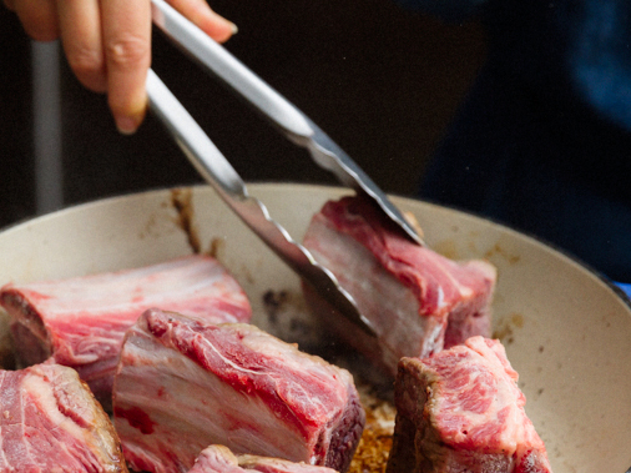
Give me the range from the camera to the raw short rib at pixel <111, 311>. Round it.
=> 54 cm
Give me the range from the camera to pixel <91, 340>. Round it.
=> 52 cm
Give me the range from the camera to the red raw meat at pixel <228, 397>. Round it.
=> 47 cm
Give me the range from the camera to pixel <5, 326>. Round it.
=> 56 cm
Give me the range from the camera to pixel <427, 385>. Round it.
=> 45 cm
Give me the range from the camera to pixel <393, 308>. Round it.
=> 54 cm
